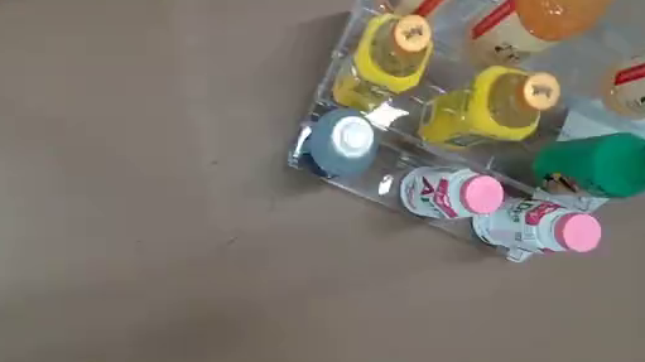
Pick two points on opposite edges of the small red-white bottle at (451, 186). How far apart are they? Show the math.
Real span ~ 5.6 cm
Opposite edges: (451, 168), (451, 218)
Span in the image = 218 - 168 = 50 px
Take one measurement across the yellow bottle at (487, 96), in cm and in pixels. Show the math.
Real span ~ 5.8 cm
Opposite edges: (484, 71), (493, 137)
Span in the image = sqrt((493 - 484)**2 + (137 - 71)**2) = 67 px
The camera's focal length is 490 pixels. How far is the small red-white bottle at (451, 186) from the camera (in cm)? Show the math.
Distance = focal length * real span / span in the image = 490 * 5.6 / 50 = 54.9 cm
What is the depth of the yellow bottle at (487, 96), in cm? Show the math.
Distance = focal length * real span / span in the image = 490 * 5.8 / 67 = 42.4 cm
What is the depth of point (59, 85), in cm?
67.9
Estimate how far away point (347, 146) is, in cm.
46.6
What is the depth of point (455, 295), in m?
0.693
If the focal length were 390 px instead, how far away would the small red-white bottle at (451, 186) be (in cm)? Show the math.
Distance = focal length * real span / span in the image = 390 * 5.6 / 50 = 43.7 cm
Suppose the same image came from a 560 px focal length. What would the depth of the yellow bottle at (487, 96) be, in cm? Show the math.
Distance = focal length * real span / span in the image = 560 * 5.8 / 67 = 48.5 cm
